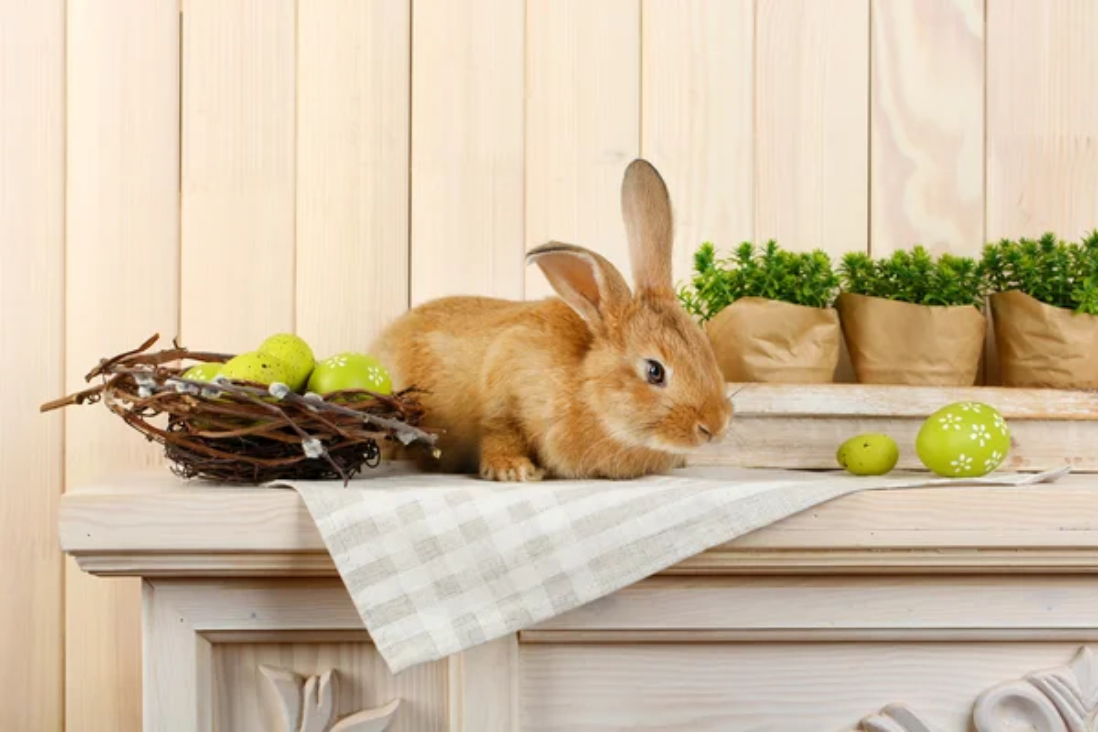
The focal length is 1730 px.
What's the biggest dimension of the small green egg at (257,368)?
Answer: 40mm
What's the white speckled easter egg at (963,440)'s width?
Answer: 58mm
how long is the twig nest
Answer: 227mm
Please estimate the real-world length of the brown paper pot cover at (912,341), taking its longest visible dimension.
Answer: 98mm
